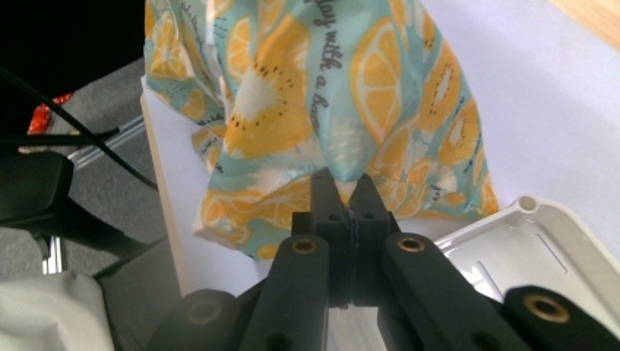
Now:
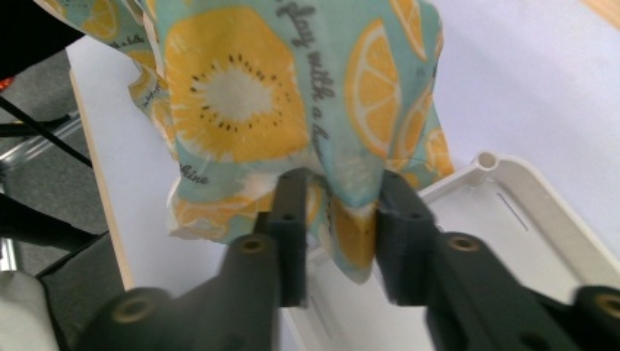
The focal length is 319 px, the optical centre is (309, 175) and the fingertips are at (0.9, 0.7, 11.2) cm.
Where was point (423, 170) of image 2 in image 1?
[473, 212]
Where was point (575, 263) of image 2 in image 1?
[615, 308]
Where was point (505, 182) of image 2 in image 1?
[545, 224]
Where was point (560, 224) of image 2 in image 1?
[600, 268]
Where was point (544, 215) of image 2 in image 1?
[584, 258]
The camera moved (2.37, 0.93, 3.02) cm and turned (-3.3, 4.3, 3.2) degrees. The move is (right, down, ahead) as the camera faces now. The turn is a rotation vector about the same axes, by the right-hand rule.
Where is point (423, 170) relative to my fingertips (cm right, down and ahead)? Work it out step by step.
In image 1: (473, 212)
Lens distortion: small, but the point shifts too little to triangulate reliably
Depth by eye ≈ 24.3 cm
Right of the camera = (x − centre x) × depth ÷ focal length = (423 − 309) × 24.3 ÷ 319 = 8.7 cm
Down from the camera = (y − centre y) × depth ÷ focal length = (170 − 175) × 24.3 ÷ 319 = -0.4 cm
Offset = (right, down, depth) − fingertips = (8.7, -0.4, 24.3) − (0.9, 0.7, 11.2) = (7.8, -1.1, 13.1) cm
If I closed now, would that point be between the fingertips? no
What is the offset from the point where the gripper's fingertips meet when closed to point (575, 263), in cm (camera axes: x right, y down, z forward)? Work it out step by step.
In image 1: (615, 308)
Lens distortion: small
Corrected for the turn = (615, 308) rotated by (3.3, -4.3, -3.2) degrees = (572, 264)
Parallax in x = 572 − 575 = -3 px, too small to triangulate
Depth by eye ≈ 22.7 cm
Right of the camera ≈ 19.1 cm
Down from the camera ≈ 6.4 cm
Offset = (right, down, depth) − fingertips = (19.1, 6.4, 22.7) − (0.9, 0.7, 11.2) = (18.2, 5.7, 11.5) cm
If I closed now, would that point be between the fingertips? no
